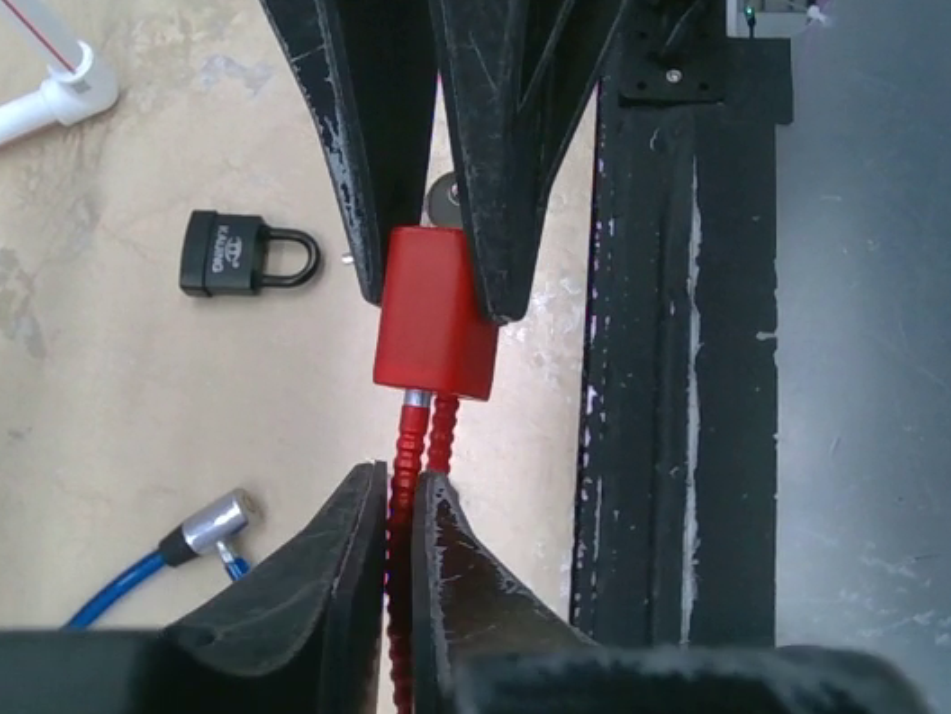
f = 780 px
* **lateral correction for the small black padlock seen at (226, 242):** left
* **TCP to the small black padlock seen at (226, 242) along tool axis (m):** 0.311
